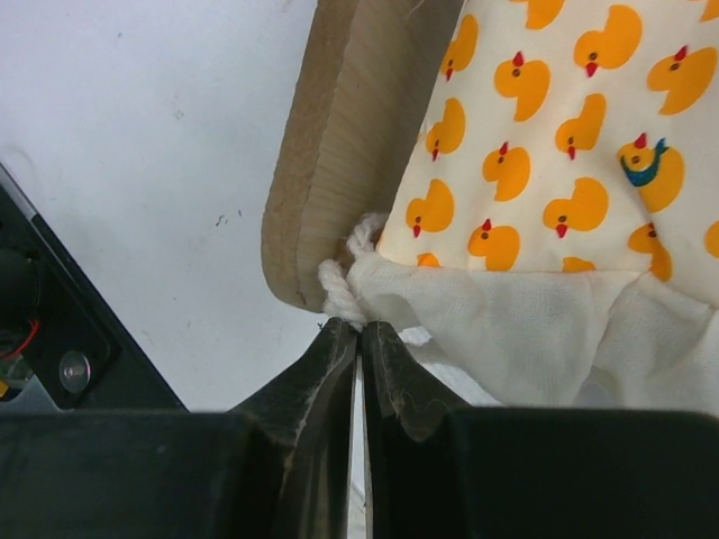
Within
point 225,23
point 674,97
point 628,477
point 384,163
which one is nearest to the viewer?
point 628,477

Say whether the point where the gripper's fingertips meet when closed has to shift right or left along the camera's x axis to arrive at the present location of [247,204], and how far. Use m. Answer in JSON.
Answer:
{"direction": "left", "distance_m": 0.071}

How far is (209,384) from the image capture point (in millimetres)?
322

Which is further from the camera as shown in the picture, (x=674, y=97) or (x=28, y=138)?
(x=28, y=138)

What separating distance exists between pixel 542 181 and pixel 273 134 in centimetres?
21.7

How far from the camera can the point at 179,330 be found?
332 millimetres

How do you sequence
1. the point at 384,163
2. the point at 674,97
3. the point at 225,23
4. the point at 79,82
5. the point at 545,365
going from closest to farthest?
the point at 674,97
the point at 545,365
the point at 384,163
the point at 225,23
the point at 79,82

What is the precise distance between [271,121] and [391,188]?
17.2cm

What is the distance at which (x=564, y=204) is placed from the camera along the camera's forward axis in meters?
0.127

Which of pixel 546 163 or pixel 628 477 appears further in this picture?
pixel 546 163

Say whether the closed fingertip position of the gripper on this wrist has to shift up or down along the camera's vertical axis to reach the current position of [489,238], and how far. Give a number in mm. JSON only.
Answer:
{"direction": "up", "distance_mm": 27}

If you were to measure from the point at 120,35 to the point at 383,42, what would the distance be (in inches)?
12.16

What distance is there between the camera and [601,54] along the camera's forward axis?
0.122 m

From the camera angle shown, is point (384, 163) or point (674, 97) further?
point (384, 163)

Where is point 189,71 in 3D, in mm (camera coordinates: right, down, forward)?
(-117, -136, 335)

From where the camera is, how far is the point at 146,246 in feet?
1.130

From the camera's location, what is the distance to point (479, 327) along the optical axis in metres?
0.136

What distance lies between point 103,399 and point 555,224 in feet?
1.126

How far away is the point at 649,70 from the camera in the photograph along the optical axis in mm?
116

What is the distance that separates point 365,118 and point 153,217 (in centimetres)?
24.8

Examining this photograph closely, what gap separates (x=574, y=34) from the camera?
0.121m

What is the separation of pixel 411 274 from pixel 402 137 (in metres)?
0.049

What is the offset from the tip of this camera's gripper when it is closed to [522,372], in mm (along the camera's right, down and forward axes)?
(46, 11, -14)

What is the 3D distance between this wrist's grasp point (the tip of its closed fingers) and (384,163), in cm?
5.4

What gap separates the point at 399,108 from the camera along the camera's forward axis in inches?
5.98

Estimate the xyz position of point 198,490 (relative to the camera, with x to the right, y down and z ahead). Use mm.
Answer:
(-11, 15, 32)

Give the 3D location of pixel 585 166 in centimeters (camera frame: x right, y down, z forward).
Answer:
(5.9, -2.7, 12.5)
